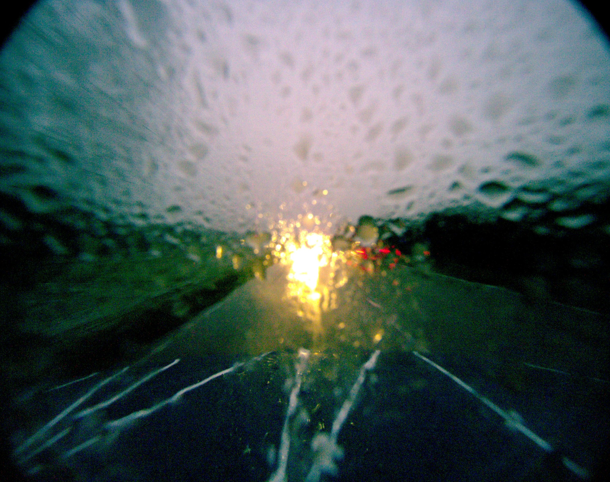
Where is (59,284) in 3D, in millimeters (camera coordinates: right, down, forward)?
(-32206, 5351, 27924)

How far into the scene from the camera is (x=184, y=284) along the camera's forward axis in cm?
2587

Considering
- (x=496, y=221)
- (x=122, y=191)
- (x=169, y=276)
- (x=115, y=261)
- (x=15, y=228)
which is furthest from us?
(x=115, y=261)

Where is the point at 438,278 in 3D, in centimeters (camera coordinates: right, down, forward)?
(543, 145, 878)

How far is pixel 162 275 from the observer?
34864 millimetres

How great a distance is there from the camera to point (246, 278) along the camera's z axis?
32.9 ft

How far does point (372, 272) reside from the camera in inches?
396

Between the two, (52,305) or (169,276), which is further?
(169,276)

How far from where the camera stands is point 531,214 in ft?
34.9

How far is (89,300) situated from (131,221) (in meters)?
18.4

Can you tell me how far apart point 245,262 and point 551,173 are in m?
52.1

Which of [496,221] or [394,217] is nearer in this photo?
[496,221]

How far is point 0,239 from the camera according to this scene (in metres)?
4.66

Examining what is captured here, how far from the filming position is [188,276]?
3235 centimetres

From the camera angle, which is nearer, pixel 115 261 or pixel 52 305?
pixel 52 305

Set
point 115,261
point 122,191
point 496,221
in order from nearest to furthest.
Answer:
1. point 122,191
2. point 496,221
3. point 115,261

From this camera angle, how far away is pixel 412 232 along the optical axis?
2385 cm

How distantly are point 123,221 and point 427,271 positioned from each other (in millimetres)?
13566

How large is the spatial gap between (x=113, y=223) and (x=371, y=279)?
10329 mm

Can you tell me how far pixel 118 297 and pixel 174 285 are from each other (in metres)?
5.35

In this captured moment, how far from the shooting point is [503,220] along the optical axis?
41.7ft

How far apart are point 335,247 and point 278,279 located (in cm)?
3811

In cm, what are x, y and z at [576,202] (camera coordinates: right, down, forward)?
(1177, -177, 932)
